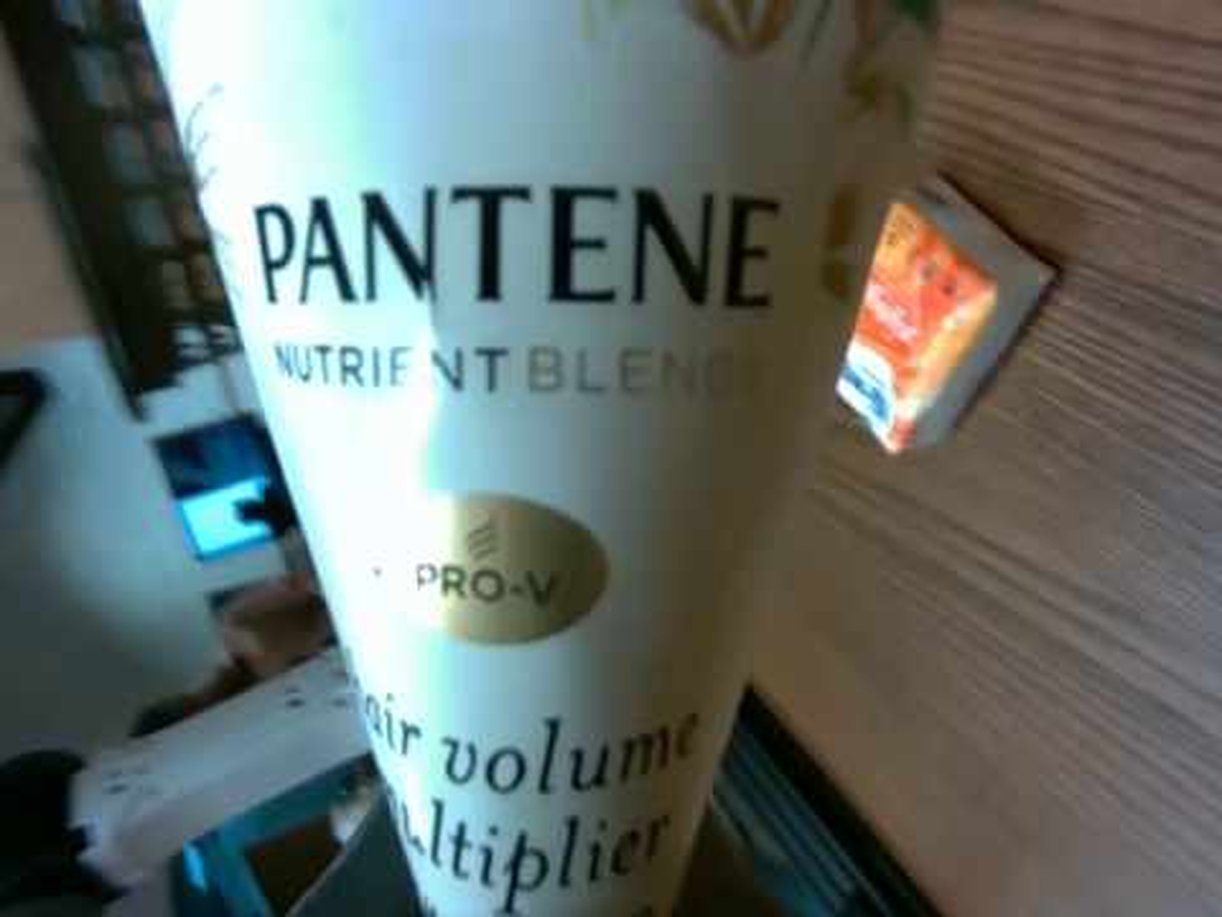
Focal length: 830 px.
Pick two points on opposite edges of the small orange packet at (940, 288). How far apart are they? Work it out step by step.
Physical size: about 7.2 cm
Edges: (858, 411), (988, 219)
Size in pixels = sqrt((988 - 858)^2 + (411 - 219)^2) = 232 px
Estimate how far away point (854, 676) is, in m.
0.376
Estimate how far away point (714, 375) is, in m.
0.054
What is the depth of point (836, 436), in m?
0.342
